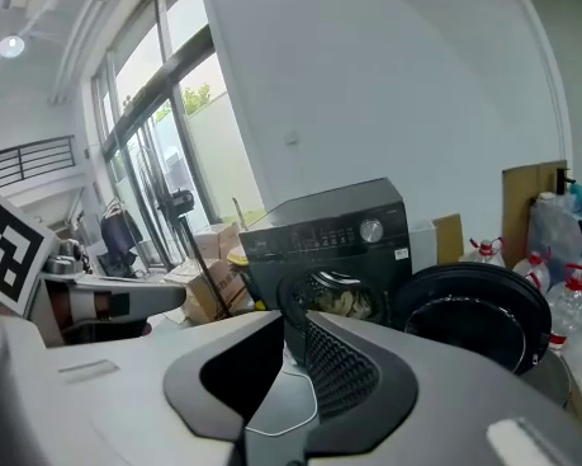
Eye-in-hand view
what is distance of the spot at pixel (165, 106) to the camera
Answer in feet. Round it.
Approximately 6 feet.

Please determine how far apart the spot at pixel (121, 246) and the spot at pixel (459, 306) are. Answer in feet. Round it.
Around 14 feet, point to point.

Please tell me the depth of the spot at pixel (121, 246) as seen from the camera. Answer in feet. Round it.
The spot at pixel (121, 246) sits about 9 feet away.

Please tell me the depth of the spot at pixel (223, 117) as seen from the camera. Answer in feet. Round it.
5 feet or so.

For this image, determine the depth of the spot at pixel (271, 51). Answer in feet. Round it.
The depth is 3 feet.

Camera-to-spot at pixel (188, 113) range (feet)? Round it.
Maybe 6 feet.

